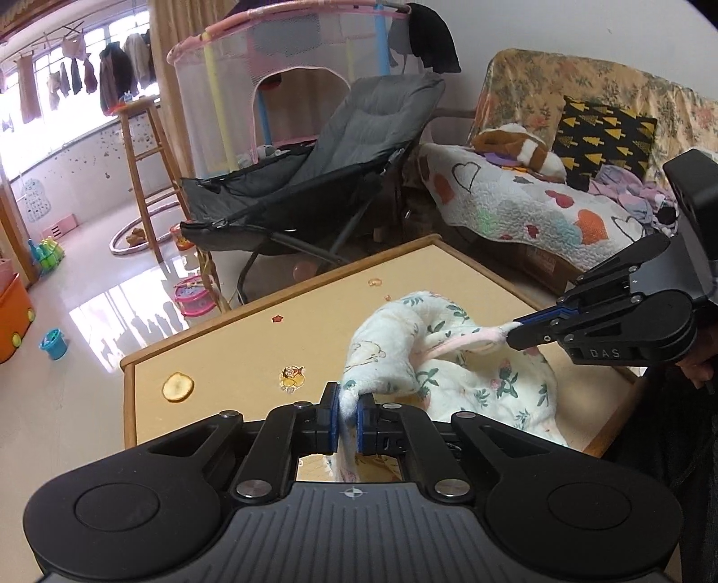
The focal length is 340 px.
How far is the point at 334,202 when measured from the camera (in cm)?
81.6

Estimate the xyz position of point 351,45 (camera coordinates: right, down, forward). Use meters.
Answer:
(-0.019, -1.052, 1.036)

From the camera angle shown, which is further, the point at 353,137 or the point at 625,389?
the point at 353,137

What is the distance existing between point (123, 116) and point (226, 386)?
1736 millimetres

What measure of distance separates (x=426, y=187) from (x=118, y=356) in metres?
1.402

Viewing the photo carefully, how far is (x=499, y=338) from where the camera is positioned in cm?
23.5

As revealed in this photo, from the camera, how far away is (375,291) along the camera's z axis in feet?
1.442

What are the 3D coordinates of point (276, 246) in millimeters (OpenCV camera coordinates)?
(-206, -168, 852)

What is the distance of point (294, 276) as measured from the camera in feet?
4.225

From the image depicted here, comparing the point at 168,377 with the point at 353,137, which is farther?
the point at 353,137

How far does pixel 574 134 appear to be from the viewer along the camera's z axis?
92.6 centimetres

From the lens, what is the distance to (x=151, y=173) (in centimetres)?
300.7

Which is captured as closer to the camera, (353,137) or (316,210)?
(316,210)

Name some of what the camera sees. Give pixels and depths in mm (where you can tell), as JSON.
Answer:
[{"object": "reclining chair", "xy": [341, 166]}, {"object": "stool", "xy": [144, 148]}, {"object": "sofa", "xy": [516, 196], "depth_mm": 887}, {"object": "table", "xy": [251, 345], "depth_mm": 385}]

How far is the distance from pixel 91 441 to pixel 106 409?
139mm

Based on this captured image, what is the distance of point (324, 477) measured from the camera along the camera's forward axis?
251mm

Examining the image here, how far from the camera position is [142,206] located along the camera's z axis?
1549 millimetres

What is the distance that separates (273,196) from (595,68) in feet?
4.470
